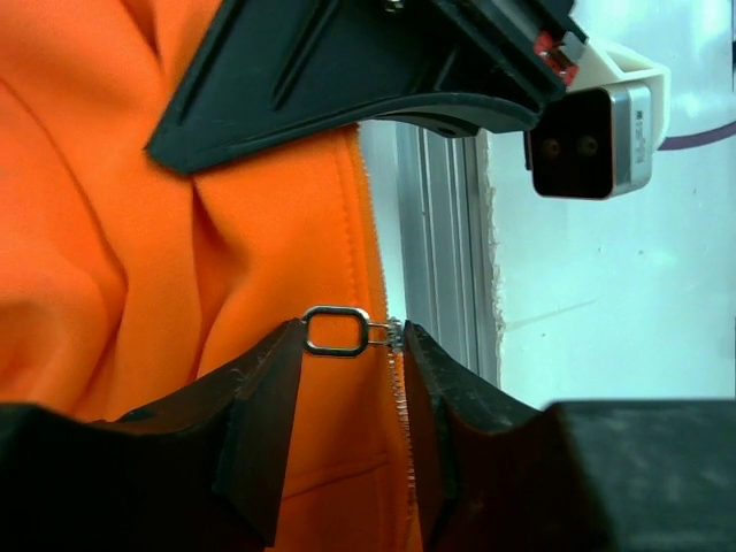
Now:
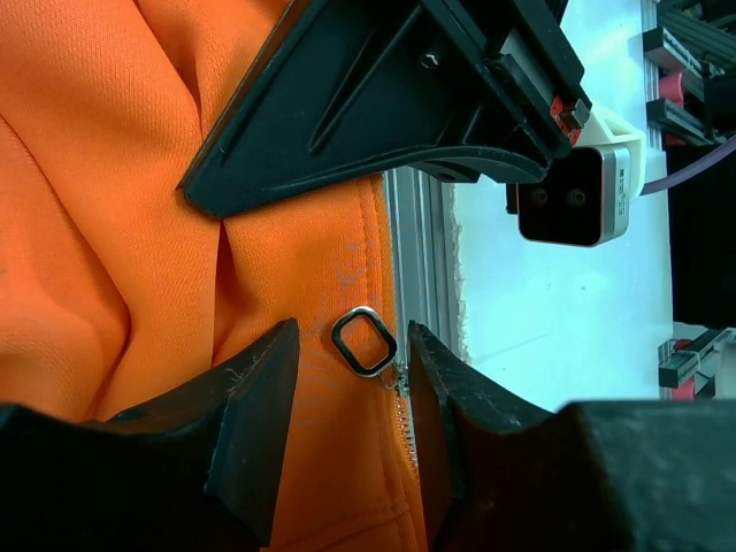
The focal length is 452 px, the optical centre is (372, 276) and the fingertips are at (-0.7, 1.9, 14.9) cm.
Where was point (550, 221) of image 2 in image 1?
[563, 174]
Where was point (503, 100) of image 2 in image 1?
[476, 40]
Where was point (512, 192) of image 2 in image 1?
[527, 147]
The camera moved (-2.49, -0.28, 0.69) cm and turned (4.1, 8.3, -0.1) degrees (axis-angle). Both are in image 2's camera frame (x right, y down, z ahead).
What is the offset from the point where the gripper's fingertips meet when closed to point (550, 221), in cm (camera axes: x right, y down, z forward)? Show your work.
Same point in image 1: (563, 174)
Lens distortion: small
Corrected for the turn = (563, 174) rotated by (-4.1, -8.3, 0.1) degrees = (488, 212)
Shift in x = 488 - 550 = -62 px
Pixels from centre = 488 - 372 = 116 px
Depth = (focal length * move right - pixels from centre * move ahead) / shift = (452 * (-2.49) - 116 * 0.69) / (-62) = (-1125.48 - 80.04) / (-62) = -1205.52 / (-62) = 19.4 cm
Right of the camera = (x - centre x) * depth / focal length = (550 - 372) * 19.4 / 452 = 7.6 cm
Down from the camera = (y - centre y) * depth / focal length = (221 - 276) * 19.4 / 452 = -2.4 cm
Offset = (right, down, depth) - fingertips = (7.6, -2.4, 19.4) - (-0.7, 1.9, 14.9) = (8.3, -4.3, 4.5) cm
Between the fingers? no
